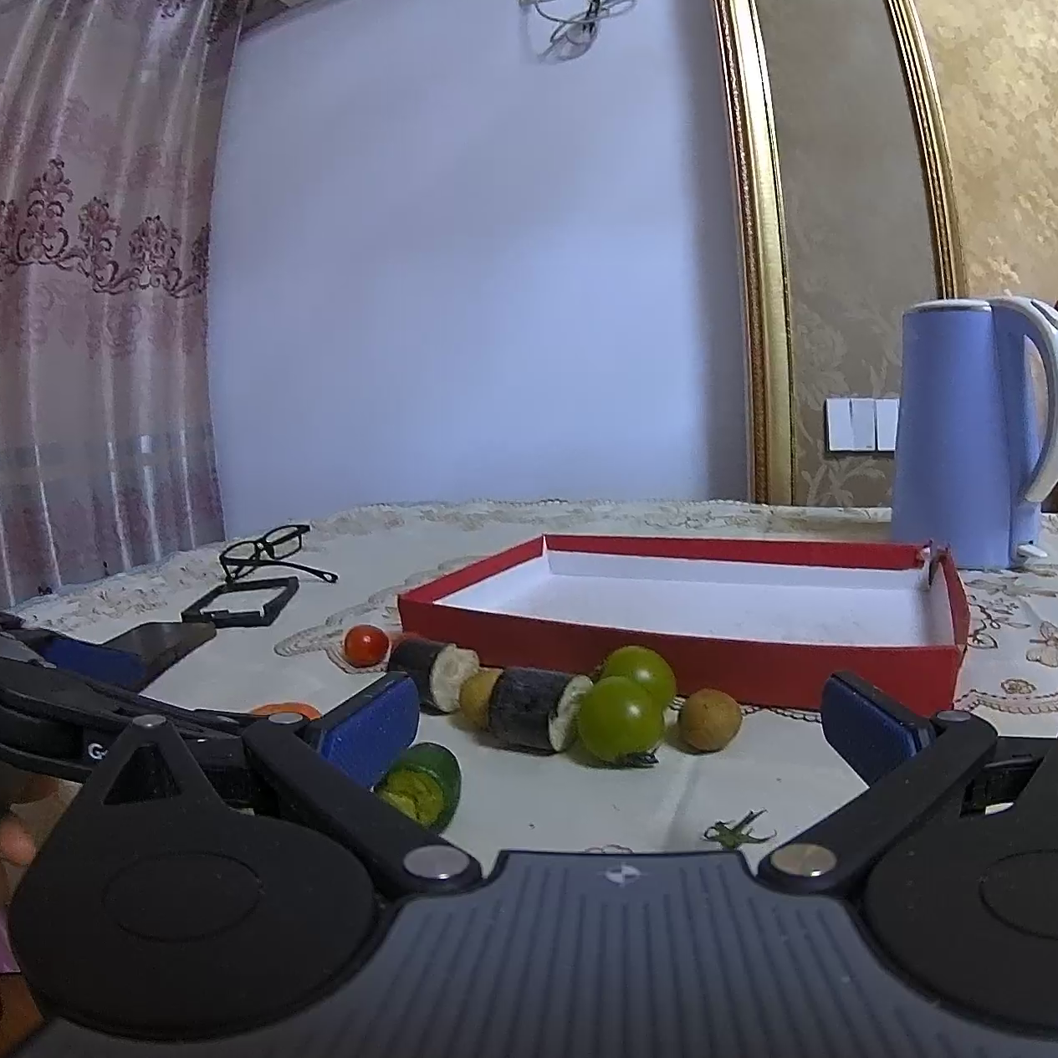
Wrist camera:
### Would the blue kettle need a longer hook than the green fruit at (621,723) to pull it in to the camera?
yes

### If the blue kettle rolls and bumps the green fruit at (621,723), does the green fruit at (621,723) get pushed right or left as the camera sees it?
left

### Which direction, right or left from the camera's perspective, does the blue kettle travel if someone pushes it directly toward the green fruit at (621,723)?
left

### A curtain is raised over the photo from its bottom edge. Which of the blue kettle or the green fruit at (621,723) gets covered first?
the green fruit

